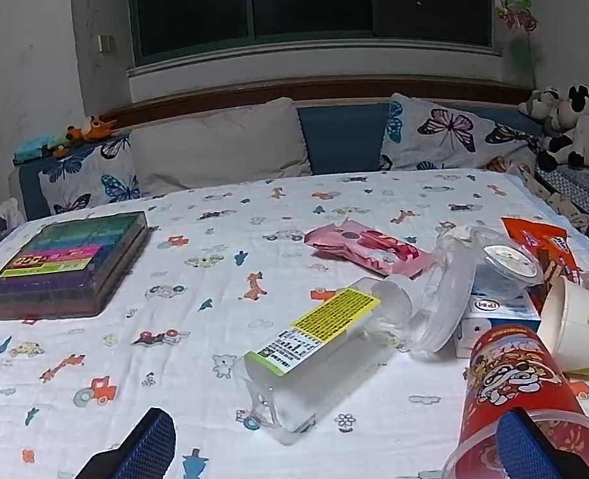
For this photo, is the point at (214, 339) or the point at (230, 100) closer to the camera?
the point at (214, 339)
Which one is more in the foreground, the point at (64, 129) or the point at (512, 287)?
the point at (512, 287)
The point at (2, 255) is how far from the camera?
around 2.0 feet
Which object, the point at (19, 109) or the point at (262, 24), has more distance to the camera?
the point at (262, 24)
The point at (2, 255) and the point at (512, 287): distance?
around 2.6 feet
